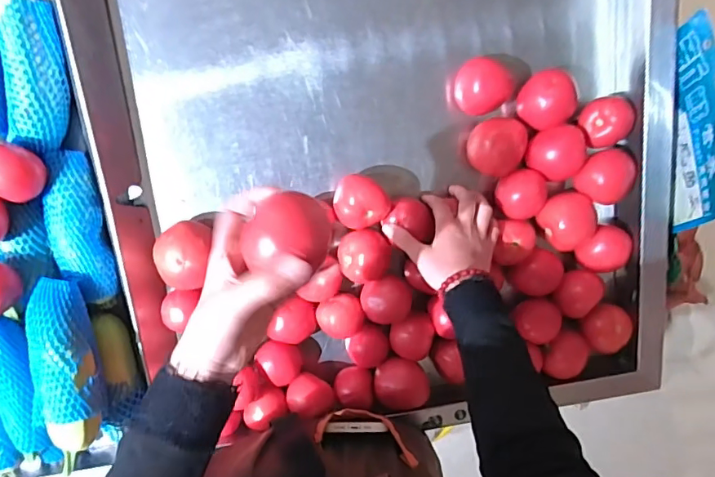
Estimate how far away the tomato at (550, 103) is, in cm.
59.8
